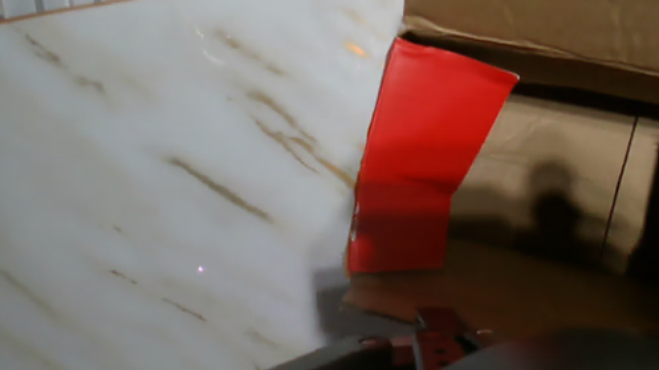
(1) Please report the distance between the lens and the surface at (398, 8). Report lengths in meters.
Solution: The camera is 0.407 meters from the surface at (398, 8).
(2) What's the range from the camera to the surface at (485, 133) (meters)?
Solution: The surface at (485, 133) sits about 0.296 meters away.
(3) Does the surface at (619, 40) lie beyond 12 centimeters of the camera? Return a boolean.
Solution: True
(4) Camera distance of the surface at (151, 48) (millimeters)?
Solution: Roughly 431 millimeters.
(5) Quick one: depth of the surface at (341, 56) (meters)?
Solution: Looks like 0.415 meters.
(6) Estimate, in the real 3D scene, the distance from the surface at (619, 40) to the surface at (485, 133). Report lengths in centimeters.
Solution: Around 7.4 centimeters, point to point.
